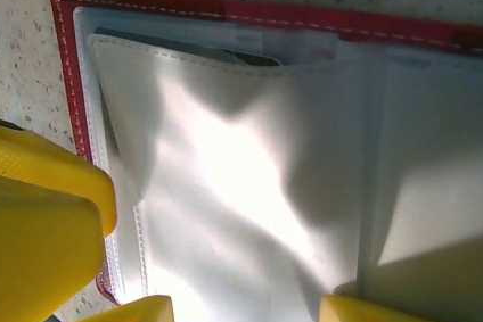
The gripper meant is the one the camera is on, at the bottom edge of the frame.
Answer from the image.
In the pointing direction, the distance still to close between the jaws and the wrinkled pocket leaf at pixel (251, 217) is 1.0 cm.
